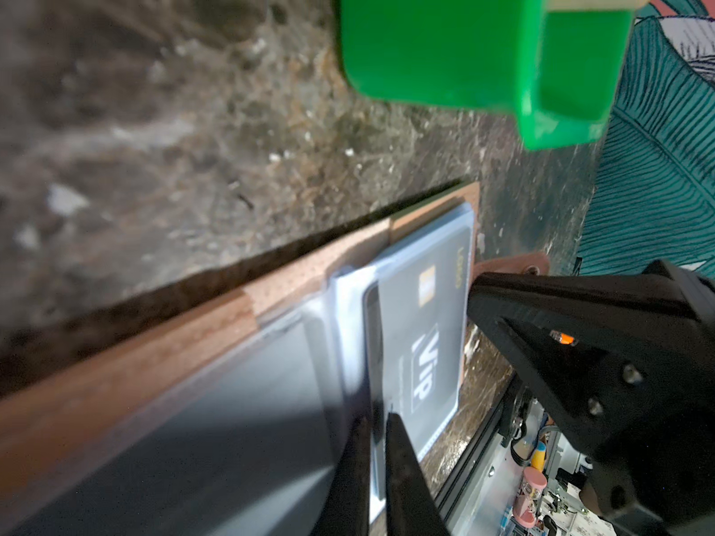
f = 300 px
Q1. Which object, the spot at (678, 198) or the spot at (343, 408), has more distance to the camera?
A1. That would be the spot at (678, 198).

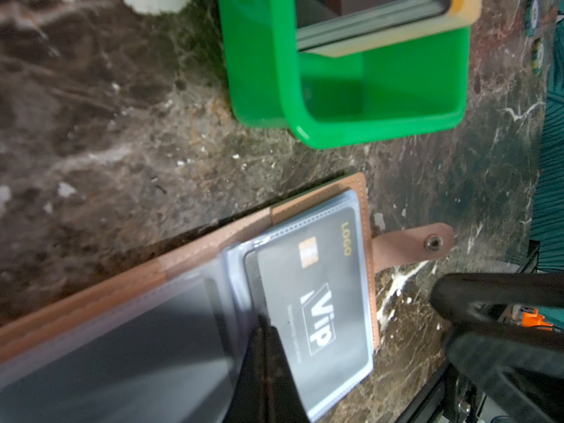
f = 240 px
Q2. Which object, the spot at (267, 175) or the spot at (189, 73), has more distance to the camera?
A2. That would be the spot at (267, 175).

